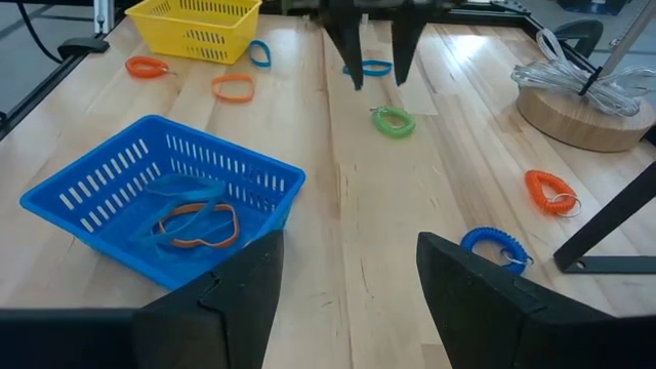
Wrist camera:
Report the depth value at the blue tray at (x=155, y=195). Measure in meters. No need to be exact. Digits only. 0.28
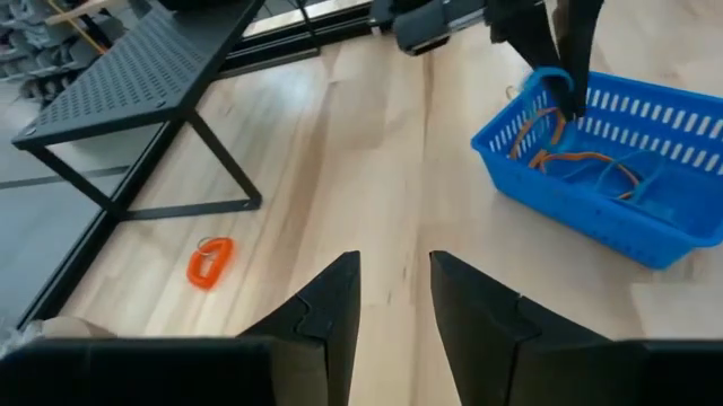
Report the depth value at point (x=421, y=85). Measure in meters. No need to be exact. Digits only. 0.44
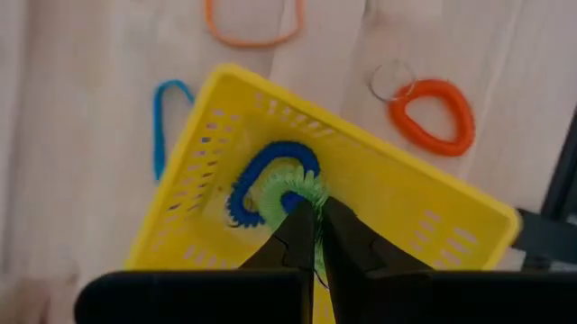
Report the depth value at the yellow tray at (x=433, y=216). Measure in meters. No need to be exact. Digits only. 0.17
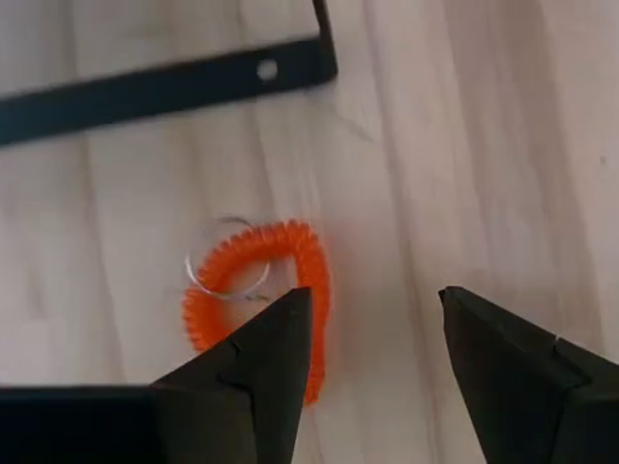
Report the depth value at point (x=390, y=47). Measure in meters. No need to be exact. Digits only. 0.13
